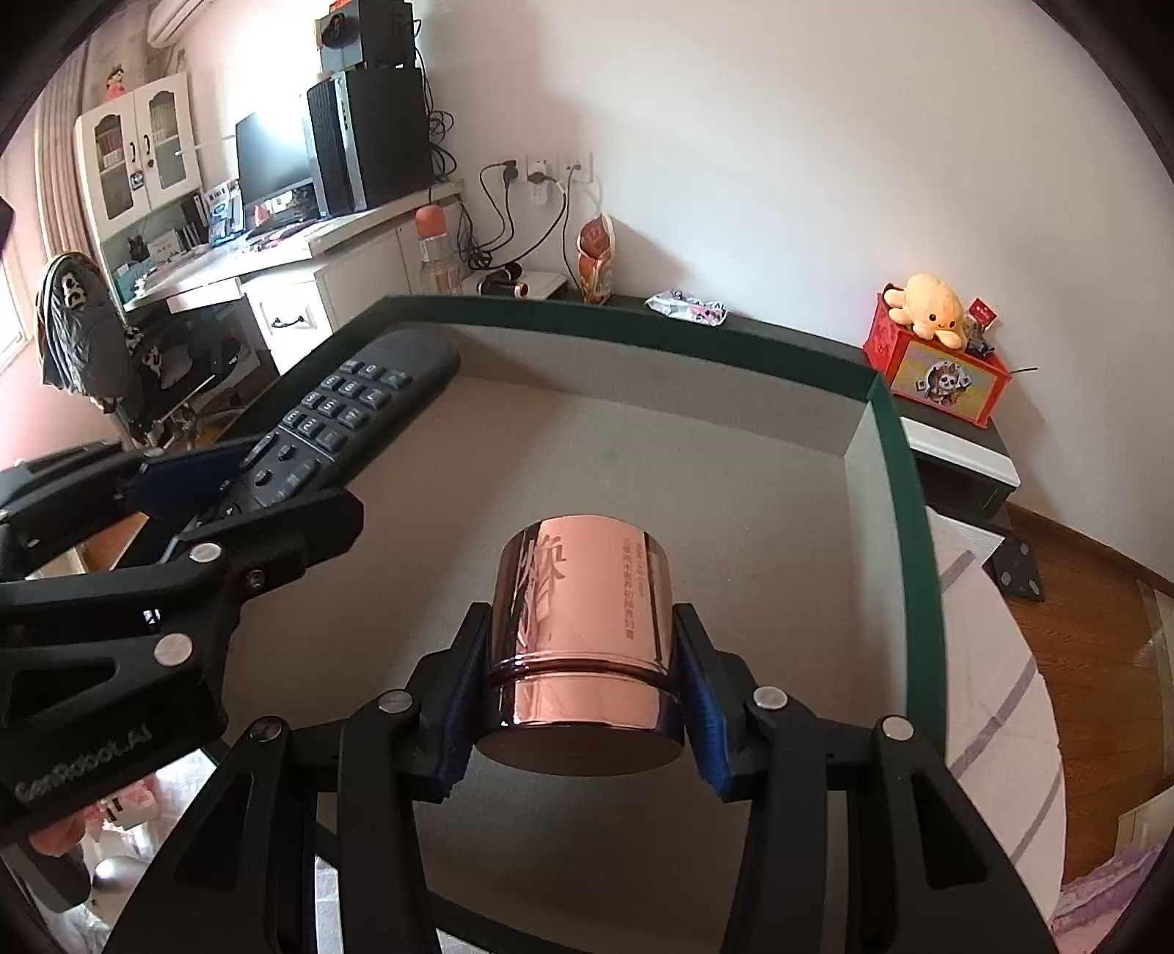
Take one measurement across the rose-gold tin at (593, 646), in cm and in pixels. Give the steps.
Actual size ~ 3.9 cm
Edge pixels: (490, 635), (671, 656)
Size in pixels = sqrt((671 - 490)**2 + (656 - 635)**2) = 182 px
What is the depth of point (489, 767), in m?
0.12
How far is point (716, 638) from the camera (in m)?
0.15
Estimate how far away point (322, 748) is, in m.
0.07
